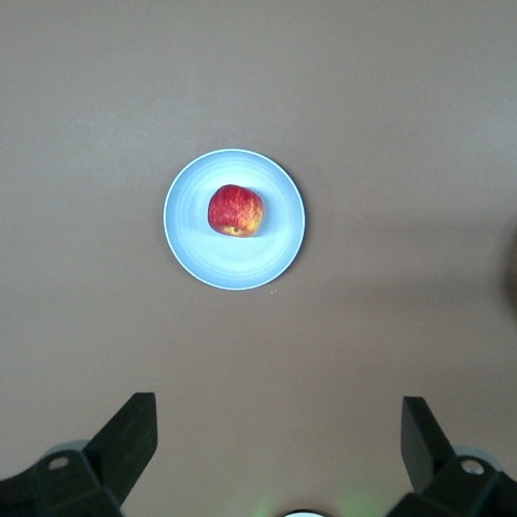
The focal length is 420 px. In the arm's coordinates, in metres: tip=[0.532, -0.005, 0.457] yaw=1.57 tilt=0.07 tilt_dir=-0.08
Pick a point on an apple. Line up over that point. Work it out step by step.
Apple: pixel (236, 207)
Spot straight below the gripper: (301, 255)
Gap right in the image ≈ -0.078 m
Gap up in the image ≈ 0.074 m
Image right, in the arm's axes = (cos(yaw), sin(yaw)) = (cos(1.57), sin(1.57)) = (0.001, 1.000)
Image up, in the arm's axes = (-sin(yaw), cos(yaw)) = (-1.000, 0.001)
Move = gap right × image right + gap up × image up = -0.078 × (0.001, 1.000) + 0.074 × (-1.000, 0.001) = (-0.074, -0.078) m
Goal = tip + move = (0.532, -0.005) + (-0.074, -0.078) = (0.458, -0.083) m
Distance to move = √((-0.074)² + (-0.078)²) = 0.108 m
Lined up before the move (within 0.02 m)? 0.108 ≥ 0.02, so no
